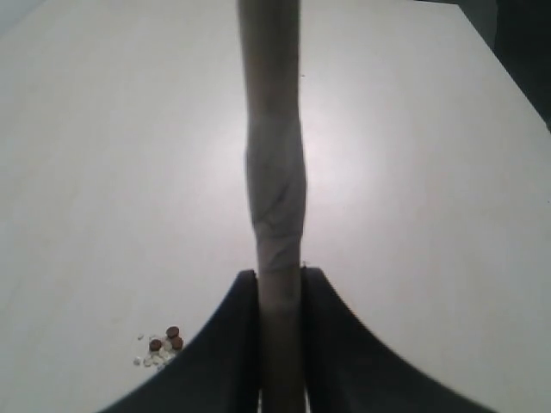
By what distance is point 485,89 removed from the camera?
1.890 feet

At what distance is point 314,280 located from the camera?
4.25 inches

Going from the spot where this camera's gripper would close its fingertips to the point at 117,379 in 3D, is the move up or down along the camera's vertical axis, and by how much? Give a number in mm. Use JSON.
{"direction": "down", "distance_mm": 85}

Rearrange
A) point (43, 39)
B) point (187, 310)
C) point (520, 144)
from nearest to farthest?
point (187, 310)
point (520, 144)
point (43, 39)

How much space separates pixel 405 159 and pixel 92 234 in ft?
1.01

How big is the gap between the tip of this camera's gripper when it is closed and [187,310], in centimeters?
19.5

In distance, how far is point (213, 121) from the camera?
47.0 cm

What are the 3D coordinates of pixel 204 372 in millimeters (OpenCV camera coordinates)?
(-11, 30, 70)

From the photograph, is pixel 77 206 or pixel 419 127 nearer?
pixel 77 206

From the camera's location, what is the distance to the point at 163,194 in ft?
1.25

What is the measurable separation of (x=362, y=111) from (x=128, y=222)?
0.30m

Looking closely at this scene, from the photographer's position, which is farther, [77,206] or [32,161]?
[32,161]

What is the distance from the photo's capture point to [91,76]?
1.699 feet

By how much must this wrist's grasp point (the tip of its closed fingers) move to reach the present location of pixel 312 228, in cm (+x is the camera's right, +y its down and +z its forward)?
(3.2, 0.3, 24.3)

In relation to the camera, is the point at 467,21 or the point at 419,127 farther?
the point at 467,21

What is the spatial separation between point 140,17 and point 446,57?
0.47 m

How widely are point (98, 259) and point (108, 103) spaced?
0.22 meters

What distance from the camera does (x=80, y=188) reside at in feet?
1.23

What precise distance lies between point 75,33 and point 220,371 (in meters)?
0.64

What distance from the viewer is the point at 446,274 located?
33.9cm

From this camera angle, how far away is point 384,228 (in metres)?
0.37

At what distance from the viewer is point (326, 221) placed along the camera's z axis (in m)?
0.37

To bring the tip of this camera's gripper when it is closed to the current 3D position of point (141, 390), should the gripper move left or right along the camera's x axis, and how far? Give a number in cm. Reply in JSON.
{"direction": "left", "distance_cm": 2.2}

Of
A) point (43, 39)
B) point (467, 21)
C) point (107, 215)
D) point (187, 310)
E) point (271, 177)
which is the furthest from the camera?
point (467, 21)

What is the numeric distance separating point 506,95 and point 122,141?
1.601ft

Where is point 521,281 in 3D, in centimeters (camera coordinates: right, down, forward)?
(19.6, 7.5, 33.9)

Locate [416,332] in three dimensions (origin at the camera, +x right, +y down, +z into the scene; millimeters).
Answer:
(99, 102, 299)
